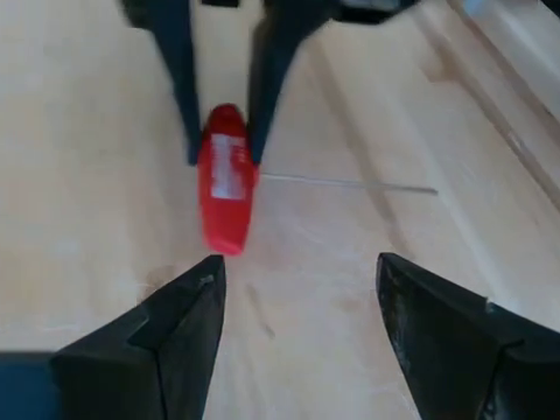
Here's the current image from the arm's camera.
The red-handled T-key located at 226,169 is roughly 0.026 meters across.
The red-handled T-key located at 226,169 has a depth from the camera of 0.168 meters.
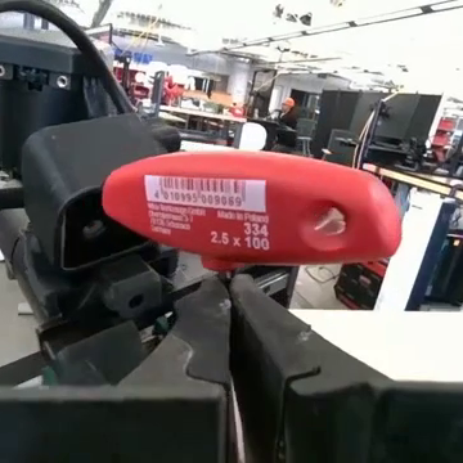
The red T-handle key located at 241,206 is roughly 0.025 meters across.
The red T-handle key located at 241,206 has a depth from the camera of 0.092 meters.
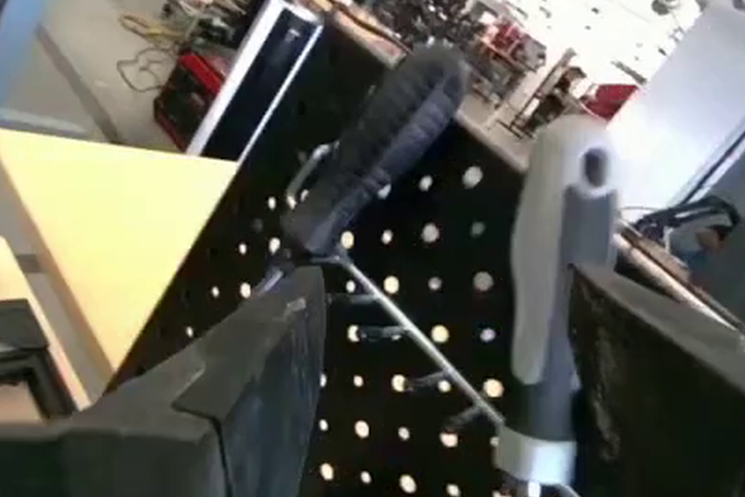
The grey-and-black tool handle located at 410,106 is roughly 0.024 meters across.
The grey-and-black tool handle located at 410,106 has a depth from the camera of 0.195 meters.
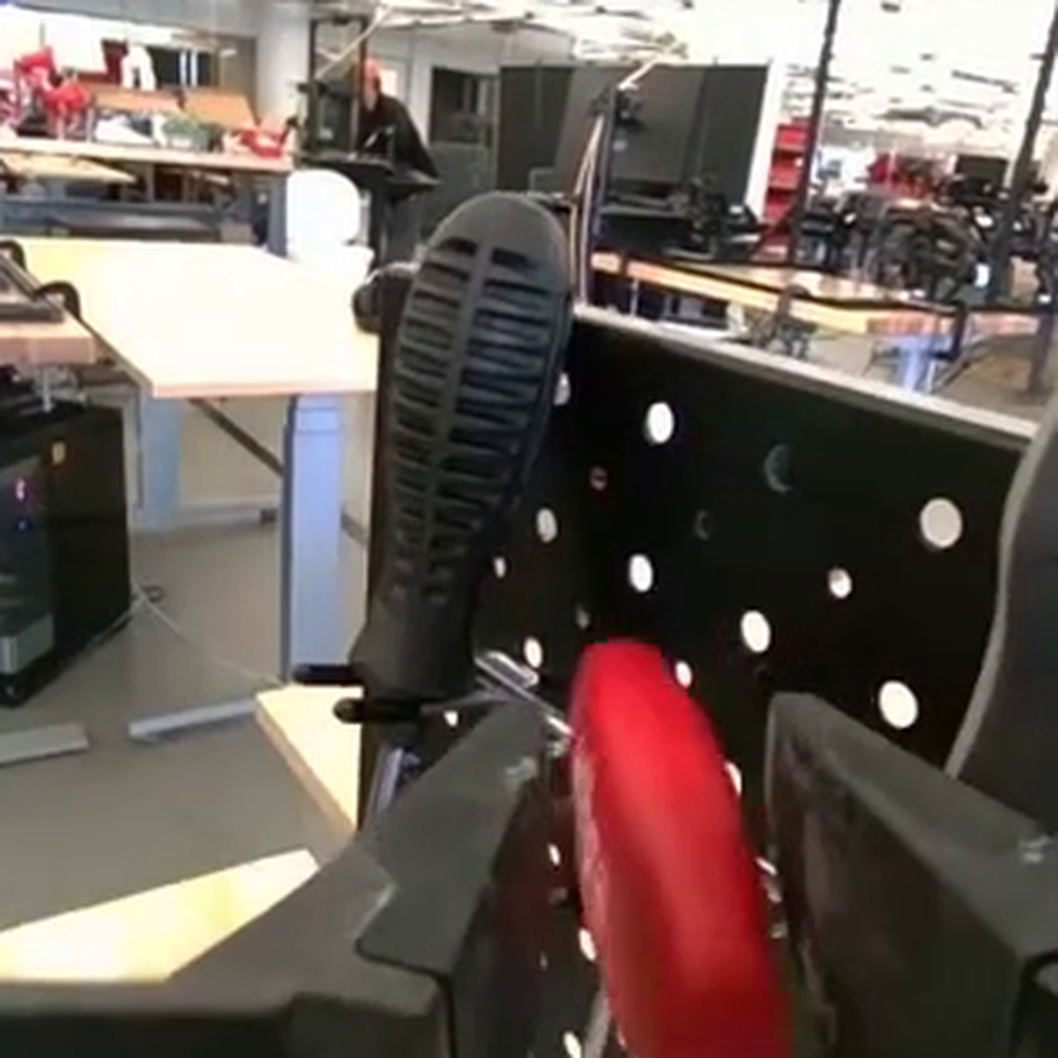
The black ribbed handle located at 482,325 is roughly 0.026 meters across.
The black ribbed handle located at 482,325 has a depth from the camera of 0.170 meters.
